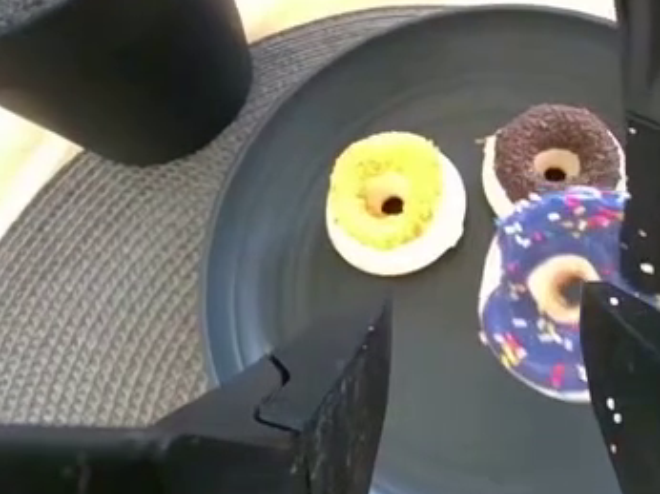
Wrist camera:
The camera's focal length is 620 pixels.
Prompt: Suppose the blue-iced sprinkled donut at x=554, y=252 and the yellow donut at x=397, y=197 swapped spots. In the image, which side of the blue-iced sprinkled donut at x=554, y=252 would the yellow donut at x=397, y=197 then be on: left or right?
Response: right

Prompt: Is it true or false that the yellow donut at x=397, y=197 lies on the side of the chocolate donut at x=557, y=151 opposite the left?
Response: false

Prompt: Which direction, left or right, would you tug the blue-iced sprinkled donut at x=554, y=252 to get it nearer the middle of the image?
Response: left

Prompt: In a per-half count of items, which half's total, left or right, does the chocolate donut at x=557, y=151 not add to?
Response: left

